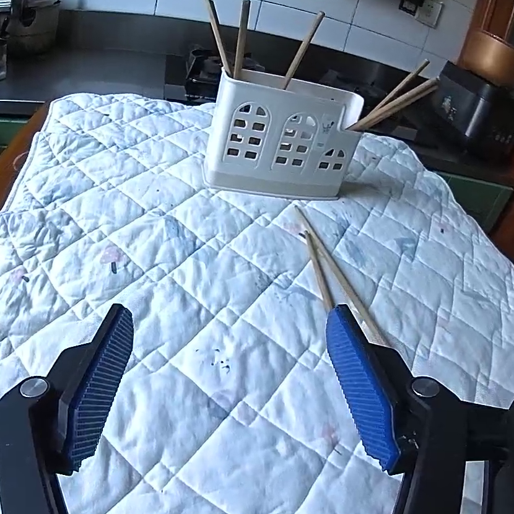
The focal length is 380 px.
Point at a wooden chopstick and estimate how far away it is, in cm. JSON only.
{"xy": [213, 16], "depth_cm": 40.3}
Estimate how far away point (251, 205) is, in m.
0.467
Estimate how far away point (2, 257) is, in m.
0.315
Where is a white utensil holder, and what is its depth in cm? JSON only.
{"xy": [275, 142], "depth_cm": 45.4}
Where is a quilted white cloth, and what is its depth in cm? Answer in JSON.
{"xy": [230, 491], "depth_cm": 19.6}
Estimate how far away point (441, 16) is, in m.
1.151
